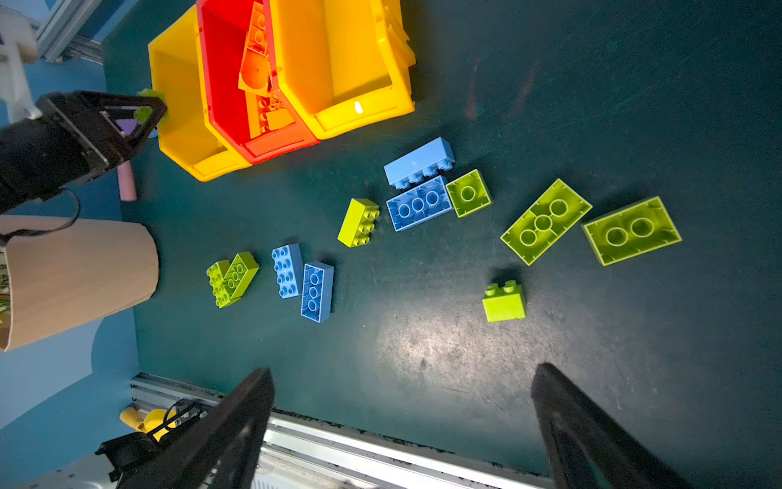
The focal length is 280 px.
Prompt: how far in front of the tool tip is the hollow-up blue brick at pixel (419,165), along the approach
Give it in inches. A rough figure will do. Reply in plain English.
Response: Only counting the approach direction, the hollow-up blue brick at pixel (419,165) is forward of the fingertip plane by 8 inches.

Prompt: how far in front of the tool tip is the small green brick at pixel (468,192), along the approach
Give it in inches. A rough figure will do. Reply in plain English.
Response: Only counting the approach direction, the small green brick at pixel (468,192) is forward of the fingertip plane by 7 inches.

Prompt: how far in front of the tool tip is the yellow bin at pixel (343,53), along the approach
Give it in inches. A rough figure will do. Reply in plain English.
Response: Only counting the approach direction, the yellow bin at pixel (343,53) is forward of the fingertip plane by 12 inches.

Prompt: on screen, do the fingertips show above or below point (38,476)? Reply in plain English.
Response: The fingertips appear above point (38,476) in the image.

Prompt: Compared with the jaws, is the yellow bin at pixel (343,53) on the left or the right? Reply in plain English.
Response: The yellow bin at pixel (343,53) lies to the gripper's left.

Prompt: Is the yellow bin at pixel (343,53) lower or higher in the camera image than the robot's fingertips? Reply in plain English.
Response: In the camera image, the yellow bin at pixel (343,53) appears higher than the robot's fingertips.

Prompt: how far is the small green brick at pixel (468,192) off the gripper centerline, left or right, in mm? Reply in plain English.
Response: The lateral offset of the small green brick at pixel (468,192) from the gripper fingertips is 75 millimeters right.

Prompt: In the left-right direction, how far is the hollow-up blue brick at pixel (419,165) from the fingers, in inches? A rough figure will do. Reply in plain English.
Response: With respect to the gripper tips, the lateral displacement of the hollow-up blue brick at pixel (419,165) is 1 inch right.

